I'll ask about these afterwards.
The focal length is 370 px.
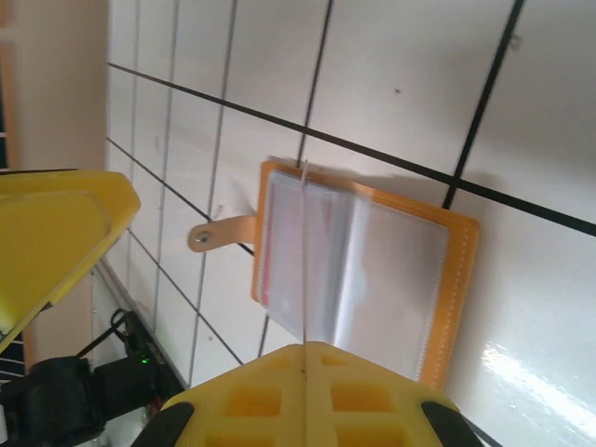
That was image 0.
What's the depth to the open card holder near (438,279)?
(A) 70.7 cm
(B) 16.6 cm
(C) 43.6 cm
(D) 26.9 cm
B
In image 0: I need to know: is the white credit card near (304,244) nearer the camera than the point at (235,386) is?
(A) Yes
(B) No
B
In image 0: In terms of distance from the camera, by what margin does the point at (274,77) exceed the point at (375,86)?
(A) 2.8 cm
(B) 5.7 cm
B
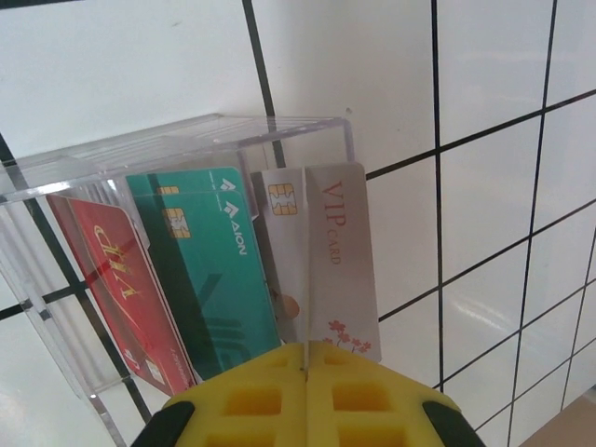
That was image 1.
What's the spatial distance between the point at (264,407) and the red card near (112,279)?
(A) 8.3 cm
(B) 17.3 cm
A
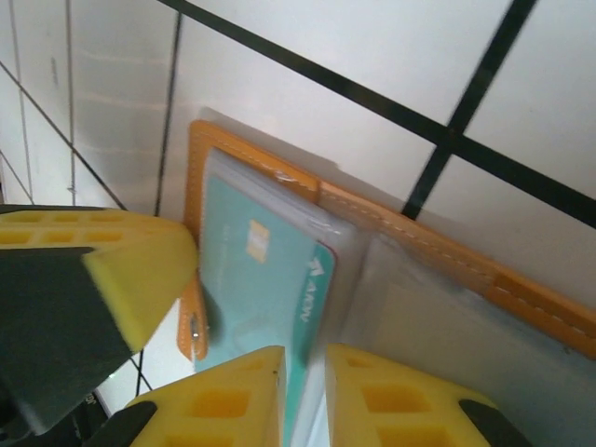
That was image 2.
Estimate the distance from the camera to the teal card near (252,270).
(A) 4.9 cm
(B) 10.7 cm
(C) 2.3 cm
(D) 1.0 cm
B
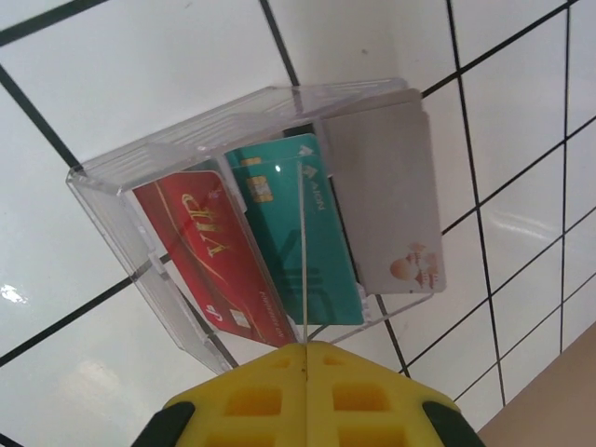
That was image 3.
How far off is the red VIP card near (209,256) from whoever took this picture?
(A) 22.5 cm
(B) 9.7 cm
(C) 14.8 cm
C
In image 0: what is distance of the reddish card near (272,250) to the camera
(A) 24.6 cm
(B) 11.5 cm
A
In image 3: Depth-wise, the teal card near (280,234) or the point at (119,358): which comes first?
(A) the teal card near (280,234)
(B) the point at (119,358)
A
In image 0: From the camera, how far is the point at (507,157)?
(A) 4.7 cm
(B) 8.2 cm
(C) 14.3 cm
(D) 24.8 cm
C
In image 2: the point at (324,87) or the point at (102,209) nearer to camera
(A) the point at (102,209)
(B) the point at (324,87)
B
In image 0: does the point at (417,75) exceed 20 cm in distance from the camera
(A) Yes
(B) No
B
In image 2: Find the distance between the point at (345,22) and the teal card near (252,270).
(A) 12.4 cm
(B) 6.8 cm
B
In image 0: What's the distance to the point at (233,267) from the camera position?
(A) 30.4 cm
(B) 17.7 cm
A
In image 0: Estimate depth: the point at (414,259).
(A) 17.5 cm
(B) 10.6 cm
A
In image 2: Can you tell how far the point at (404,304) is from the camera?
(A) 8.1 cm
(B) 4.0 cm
A
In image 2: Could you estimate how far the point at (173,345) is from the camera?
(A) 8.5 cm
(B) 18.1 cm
B
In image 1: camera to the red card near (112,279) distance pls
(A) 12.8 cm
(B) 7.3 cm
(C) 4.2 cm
A
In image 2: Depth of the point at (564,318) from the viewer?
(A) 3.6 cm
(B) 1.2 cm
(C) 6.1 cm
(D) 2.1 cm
C
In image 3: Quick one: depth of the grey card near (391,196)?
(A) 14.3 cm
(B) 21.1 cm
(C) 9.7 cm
A
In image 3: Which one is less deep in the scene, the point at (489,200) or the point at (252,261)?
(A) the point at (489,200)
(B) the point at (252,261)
B
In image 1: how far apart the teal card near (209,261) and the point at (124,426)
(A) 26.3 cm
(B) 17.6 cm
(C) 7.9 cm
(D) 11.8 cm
D
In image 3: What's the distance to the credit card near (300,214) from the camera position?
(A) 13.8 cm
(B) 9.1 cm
A
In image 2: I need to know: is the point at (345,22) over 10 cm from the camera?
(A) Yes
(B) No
B
